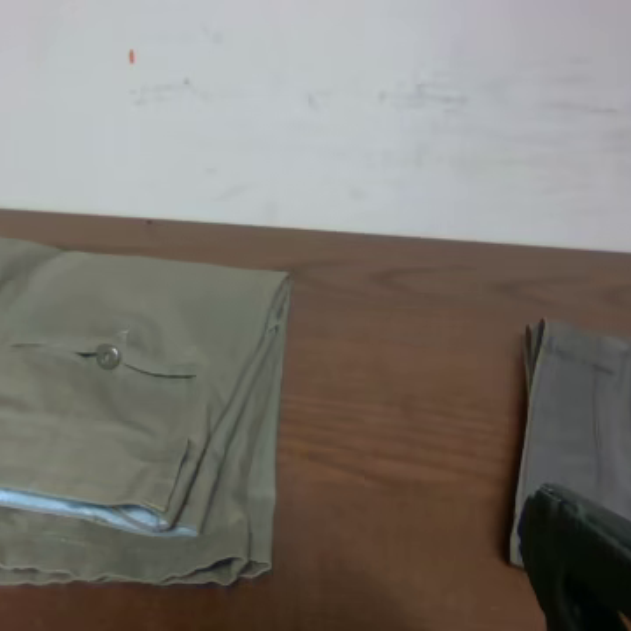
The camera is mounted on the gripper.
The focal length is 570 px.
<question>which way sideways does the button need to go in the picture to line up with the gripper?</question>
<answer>right</answer>
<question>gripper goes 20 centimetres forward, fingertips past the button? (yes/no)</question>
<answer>No</answer>
